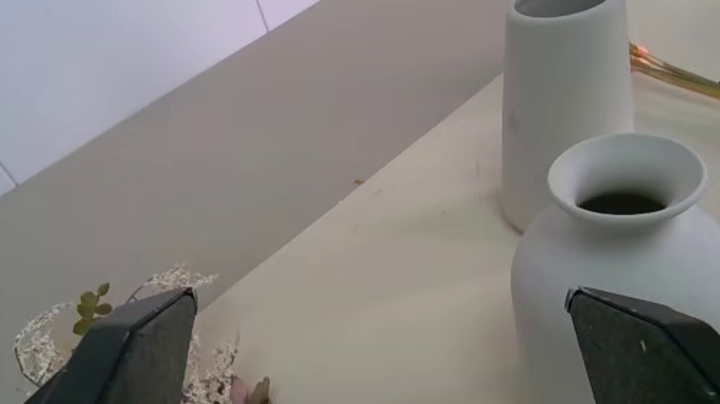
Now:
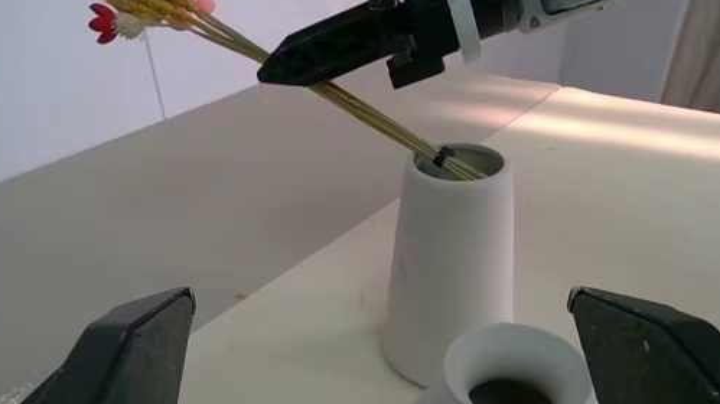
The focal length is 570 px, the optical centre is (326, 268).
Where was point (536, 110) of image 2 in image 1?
out of view
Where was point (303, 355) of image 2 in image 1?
[424, 225]
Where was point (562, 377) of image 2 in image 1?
[672, 178]
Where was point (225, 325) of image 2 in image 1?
[348, 207]
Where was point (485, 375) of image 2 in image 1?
[596, 189]
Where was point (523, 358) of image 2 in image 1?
[633, 167]
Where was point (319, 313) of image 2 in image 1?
[436, 186]
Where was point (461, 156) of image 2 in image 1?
out of view
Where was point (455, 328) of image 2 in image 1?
hidden
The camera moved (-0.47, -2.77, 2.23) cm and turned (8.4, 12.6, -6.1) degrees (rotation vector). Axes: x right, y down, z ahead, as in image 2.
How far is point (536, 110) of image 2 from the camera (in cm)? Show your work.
In image 1: out of view, so can't triangulate
Estimated depth ~ 72.7 cm
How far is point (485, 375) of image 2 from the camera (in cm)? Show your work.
In image 1: (596, 189)
Lens distortion: small
Corrected for the turn = (596, 189) rotated by (-8.4, -12.6, 6.1) degrees = (456, 296)
Shift in y = 296 - 375 = -79 px
Pixels from centre = 296 - 268 = 28 px
Depth = (focal length * move down - pixels from centre * move ahead) / shift = (570 * (-2.77) - 28 * 2.23) / (-79) = (-1578.9 - 62.44) / (-79) = -1641.34 / (-79) = 20.8 cm
